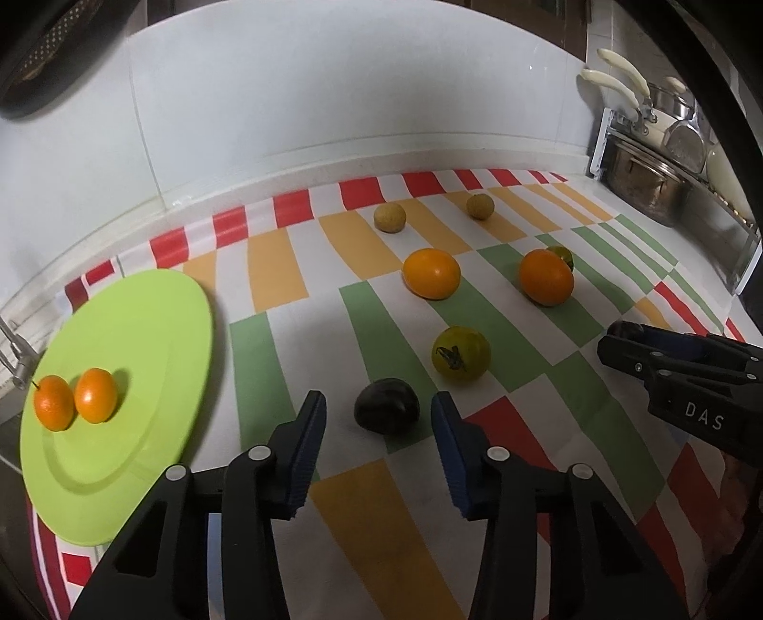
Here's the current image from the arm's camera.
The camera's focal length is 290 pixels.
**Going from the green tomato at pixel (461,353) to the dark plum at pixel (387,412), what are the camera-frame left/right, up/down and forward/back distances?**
left 3.5 cm, down 2.3 cm and back 1.6 cm

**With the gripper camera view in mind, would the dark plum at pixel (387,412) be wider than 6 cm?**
no

